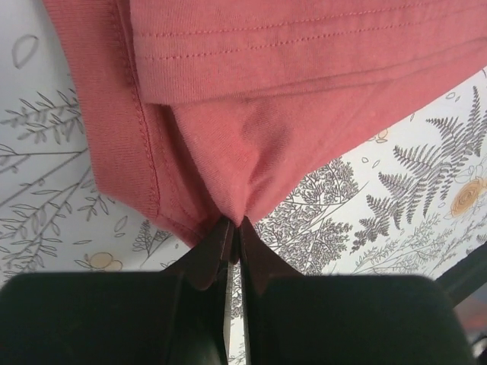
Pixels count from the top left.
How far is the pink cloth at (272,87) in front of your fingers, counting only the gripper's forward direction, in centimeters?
2.7
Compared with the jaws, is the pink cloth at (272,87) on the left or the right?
right
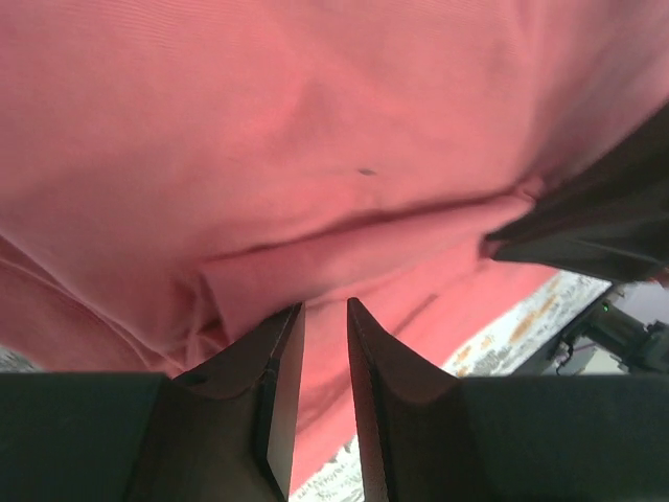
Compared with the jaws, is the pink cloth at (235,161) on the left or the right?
left
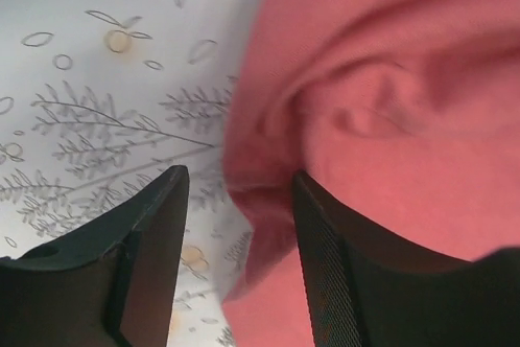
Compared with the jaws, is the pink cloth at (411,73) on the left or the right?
right
